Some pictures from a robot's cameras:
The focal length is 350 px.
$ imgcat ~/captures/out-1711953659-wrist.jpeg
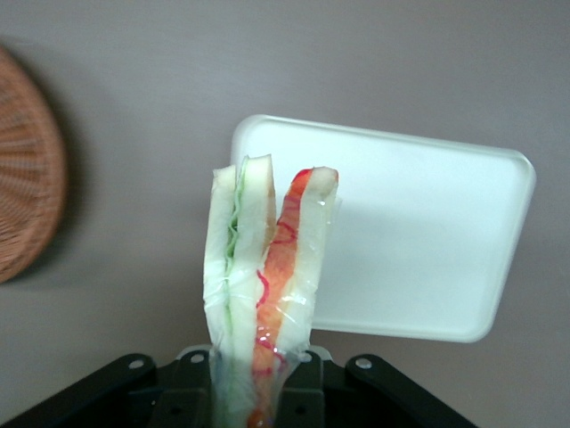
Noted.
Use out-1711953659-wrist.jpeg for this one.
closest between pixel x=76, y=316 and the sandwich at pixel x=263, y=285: The sandwich at pixel x=263, y=285.
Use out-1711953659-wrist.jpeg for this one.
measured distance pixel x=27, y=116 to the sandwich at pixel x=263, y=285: 40 centimetres.
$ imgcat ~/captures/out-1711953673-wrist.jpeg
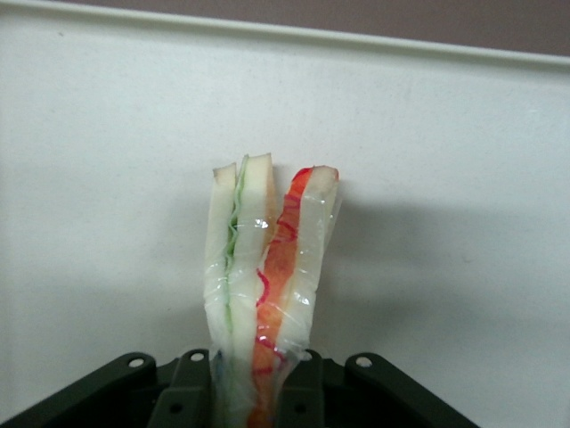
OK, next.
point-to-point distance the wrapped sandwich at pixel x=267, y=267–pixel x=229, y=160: 8 centimetres.
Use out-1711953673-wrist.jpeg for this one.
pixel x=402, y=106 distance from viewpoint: 18 centimetres.
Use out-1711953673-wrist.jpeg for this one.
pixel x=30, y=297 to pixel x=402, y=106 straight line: 23 centimetres.
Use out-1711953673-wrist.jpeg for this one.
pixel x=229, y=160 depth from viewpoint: 18 centimetres.
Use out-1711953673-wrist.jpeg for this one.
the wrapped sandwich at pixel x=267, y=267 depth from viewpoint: 13 centimetres.
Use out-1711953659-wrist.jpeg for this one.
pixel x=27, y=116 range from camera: 38 centimetres.
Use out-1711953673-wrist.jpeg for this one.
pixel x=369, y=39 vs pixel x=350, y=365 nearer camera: Pixel x=350, y=365.
